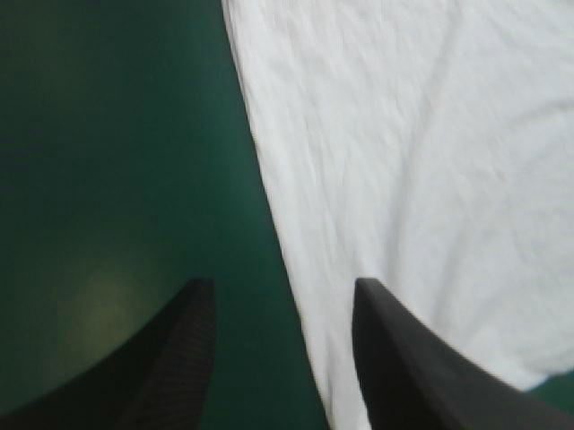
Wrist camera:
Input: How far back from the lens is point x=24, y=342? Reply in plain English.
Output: Point x=24, y=342 sits about 28.9 centimeters away.
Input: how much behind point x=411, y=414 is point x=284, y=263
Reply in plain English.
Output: 21.5 centimeters, approximately.
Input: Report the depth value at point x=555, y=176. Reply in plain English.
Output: Roughly 29.0 centimeters from the viewpoint.
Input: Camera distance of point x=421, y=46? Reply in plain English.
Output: Close to 30.1 centimeters.
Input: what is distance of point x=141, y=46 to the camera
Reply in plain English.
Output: Roughly 30.6 centimeters from the viewpoint.
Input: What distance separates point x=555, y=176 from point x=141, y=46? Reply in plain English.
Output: Looks like 28.8 centimeters.
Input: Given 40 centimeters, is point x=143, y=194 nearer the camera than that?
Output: yes
